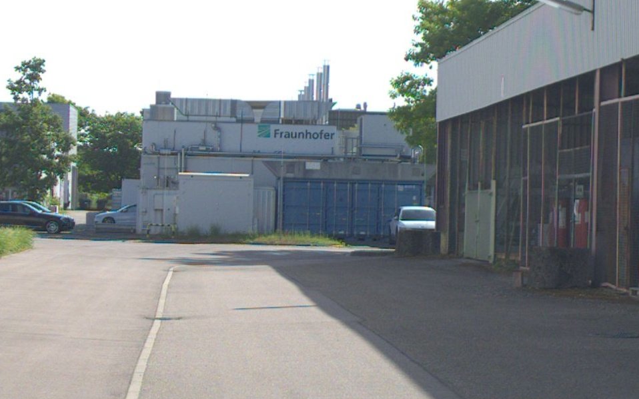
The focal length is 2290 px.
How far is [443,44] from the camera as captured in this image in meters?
74.1

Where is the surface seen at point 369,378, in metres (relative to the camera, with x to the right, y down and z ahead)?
(0.43, 1.53, 19.58)

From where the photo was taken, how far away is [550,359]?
867 inches

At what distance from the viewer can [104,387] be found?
18.7m

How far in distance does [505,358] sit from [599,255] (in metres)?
18.1

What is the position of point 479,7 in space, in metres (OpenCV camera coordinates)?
(5.12, -6.10, 73.45)

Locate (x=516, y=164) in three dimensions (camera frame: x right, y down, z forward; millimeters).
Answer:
(4869, -872, 56702)

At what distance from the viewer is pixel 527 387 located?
18895 mm

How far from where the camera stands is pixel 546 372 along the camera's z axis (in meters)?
20.3

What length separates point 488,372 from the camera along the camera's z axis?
20378 mm

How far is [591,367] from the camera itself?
21.0m

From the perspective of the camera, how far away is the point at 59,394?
17.9 m

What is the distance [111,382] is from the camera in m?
19.4
